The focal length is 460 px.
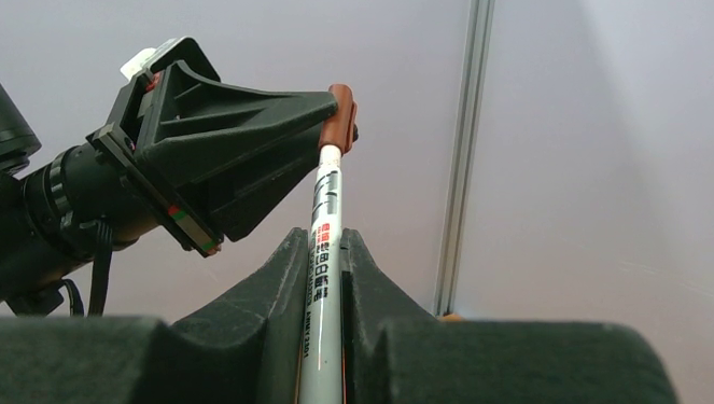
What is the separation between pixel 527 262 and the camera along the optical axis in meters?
0.847

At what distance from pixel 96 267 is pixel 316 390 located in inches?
6.91

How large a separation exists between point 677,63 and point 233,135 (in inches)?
25.85

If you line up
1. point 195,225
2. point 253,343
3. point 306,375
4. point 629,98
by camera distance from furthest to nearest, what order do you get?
point 629,98
point 195,225
point 306,375
point 253,343

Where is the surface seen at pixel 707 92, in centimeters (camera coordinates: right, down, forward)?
(44.7, -14.0, 59.1)

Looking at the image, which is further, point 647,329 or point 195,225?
point 647,329

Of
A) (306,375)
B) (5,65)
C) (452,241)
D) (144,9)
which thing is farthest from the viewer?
(452,241)

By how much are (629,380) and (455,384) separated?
0.040 feet

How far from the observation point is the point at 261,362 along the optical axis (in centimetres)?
6.3

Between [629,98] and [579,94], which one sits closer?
[629,98]

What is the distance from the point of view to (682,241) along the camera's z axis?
641mm

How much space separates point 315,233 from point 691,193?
66.5 cm

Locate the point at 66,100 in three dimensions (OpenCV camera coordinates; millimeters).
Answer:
(-343, -119, 528)

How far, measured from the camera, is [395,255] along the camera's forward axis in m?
0.902

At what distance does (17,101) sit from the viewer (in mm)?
503

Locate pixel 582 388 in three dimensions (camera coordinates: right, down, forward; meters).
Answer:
(0.015, 0.013, 0.032)

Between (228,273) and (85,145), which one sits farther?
(228,273)

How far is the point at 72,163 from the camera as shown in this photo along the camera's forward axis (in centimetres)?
22.1

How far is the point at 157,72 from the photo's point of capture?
0.867 ft

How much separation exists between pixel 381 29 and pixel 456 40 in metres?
0.173

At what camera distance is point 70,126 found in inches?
21.21

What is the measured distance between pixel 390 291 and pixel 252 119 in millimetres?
130

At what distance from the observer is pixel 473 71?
2.850ft
